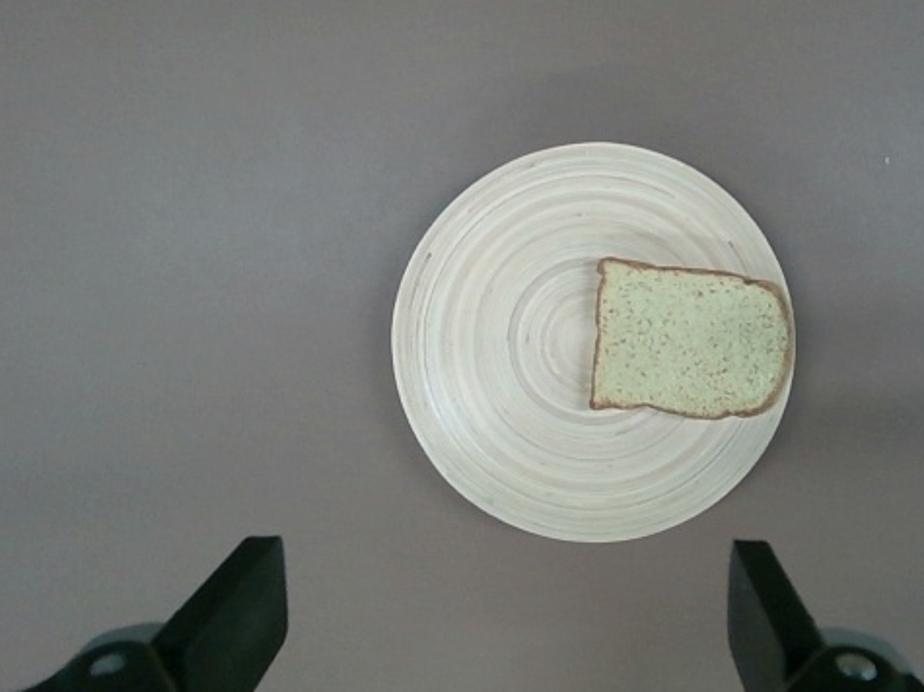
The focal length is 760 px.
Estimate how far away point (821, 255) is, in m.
0.602
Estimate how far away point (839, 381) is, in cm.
60.7
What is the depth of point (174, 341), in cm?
61.5
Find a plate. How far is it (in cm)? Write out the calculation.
Location: (495, 311)
Edges: (582, 144), (597, 540)
Size in the image = sqrt((597 - 582)^2 + (540 - 144)^2) = 396 px
Real size: about 30.9 cm
Distance from the camera = focal length * real size / size in the image = 760 * 30.9 / 396 = 59.3 cm
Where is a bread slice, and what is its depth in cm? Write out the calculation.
Location: (693, 341)
Edges: (597, 332), (792, 352)
Size in the image = sqrt((792 - 597)^2 + (352 - 332)^2) = 196 px
Real size: about 14.6 cm
Distance from the camera = focal length * real size / size in the image = 760 * 14.6 / 196 = 56.6 cm
